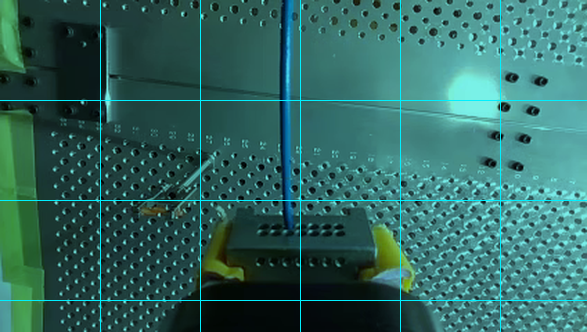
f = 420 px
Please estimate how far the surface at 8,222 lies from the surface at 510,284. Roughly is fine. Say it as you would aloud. Five hundred ninety-five millimetres
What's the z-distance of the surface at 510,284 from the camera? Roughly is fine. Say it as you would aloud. Four hundred ninety-four millimetres
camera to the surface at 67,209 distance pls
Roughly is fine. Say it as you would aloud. Four hundred eighty-eight millimetres
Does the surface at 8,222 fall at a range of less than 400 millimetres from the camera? Nope
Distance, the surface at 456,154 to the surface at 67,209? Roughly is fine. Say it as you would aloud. Four hundred forty-six millimetres
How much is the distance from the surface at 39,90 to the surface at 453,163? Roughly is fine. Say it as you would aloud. Four hundred fifty-three millimetres
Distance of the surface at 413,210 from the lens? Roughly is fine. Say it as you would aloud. Four hundred seventy-three millimetres
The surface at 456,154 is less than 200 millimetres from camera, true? Nope
